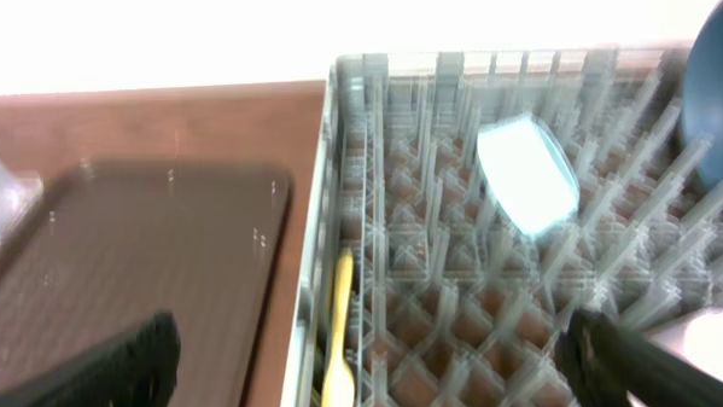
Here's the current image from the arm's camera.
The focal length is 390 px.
Query: Give the depth of point x=27, y=51 relative to the camera.
[A] 1137 mm [B] 584 mm
Result: B
Query: Find the distance between point x=569, y=4 and the camera.
[A] 1098 mm [B] 769 mm [C] 538 mm
Result: C
Query: Point x=70, y=115 and point x=237, y=372: which is further from the camera?
[A] point x=237, y=372 [B] point x=70, y=115
Result: B
